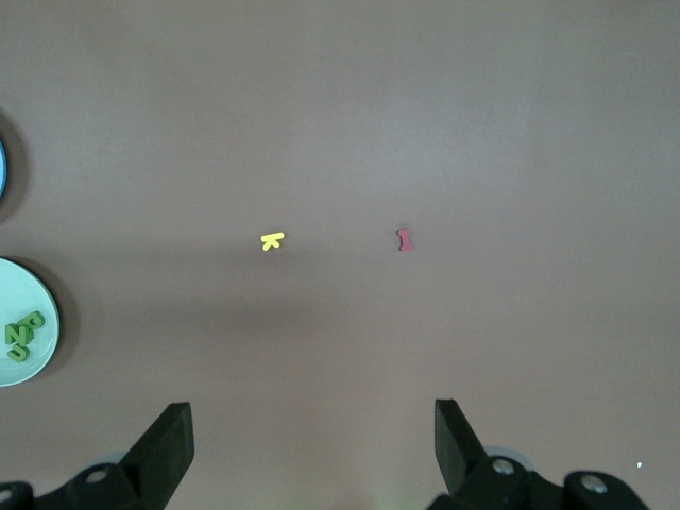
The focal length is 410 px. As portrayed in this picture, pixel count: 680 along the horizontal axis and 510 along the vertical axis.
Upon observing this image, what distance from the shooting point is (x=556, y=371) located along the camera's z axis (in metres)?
0.631

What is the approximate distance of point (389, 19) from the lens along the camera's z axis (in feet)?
1.810

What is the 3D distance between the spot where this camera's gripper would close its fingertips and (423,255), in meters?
0.462

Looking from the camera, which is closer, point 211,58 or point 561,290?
point 211,58

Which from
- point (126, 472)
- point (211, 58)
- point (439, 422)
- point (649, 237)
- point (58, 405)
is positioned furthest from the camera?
point (58, 405)

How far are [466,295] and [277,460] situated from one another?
39.7cm

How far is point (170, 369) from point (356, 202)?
15.04 inches

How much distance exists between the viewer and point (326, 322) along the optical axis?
0.619m

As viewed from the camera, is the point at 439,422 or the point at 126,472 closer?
the point at 126,472

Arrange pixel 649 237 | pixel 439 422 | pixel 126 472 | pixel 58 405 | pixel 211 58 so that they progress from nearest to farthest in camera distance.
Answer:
pixel 126 472, pixel 439 422, pixel 211 58, pixel 649 237, pixel 58 405

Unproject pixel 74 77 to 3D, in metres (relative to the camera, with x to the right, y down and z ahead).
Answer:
(-0.370, -0.249, 0.564)

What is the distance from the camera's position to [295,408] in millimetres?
641

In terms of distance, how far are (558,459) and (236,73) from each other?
766 millimetres

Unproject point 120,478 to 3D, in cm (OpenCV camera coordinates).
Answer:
(-5.5, 5.5, 10.2)

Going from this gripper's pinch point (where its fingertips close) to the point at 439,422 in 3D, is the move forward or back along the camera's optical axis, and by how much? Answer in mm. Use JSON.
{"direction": "back", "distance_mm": 24}

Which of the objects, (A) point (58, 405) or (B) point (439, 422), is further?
(A) point (58, 405)

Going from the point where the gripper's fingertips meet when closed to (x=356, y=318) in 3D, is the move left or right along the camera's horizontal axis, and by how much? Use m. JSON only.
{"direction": "right", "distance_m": 0.032}

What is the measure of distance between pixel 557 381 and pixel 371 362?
291 mm

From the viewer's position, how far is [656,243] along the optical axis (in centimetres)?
59.9

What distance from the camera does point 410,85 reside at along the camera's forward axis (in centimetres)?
56.5

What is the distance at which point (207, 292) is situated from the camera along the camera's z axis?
0.612 metres

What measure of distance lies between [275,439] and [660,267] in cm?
64.1

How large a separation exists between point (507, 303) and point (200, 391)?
48.9 centimetres

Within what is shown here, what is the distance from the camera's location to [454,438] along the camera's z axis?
0.120 meters

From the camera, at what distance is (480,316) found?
61.8cm

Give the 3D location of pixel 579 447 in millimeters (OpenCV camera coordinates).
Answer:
(380, 306, 652)

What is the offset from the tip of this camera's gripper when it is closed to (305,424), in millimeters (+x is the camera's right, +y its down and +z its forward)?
(-47, 205, 482)
